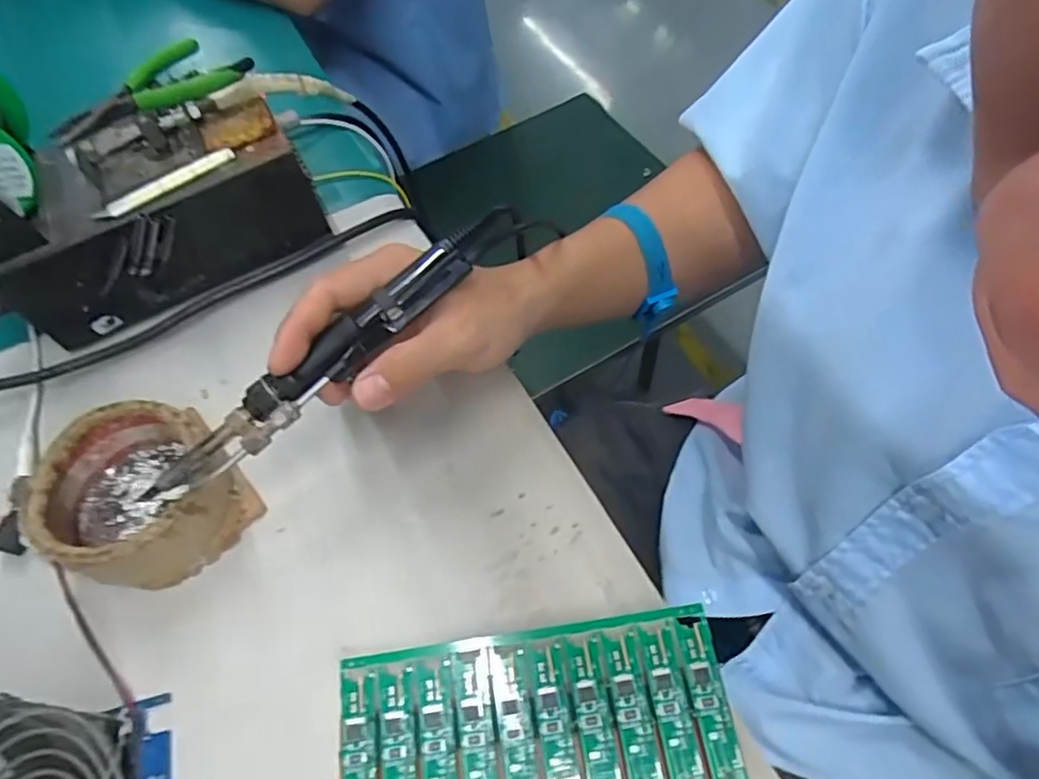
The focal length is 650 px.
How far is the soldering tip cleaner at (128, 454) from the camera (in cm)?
32.9
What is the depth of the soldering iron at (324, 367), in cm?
31.5
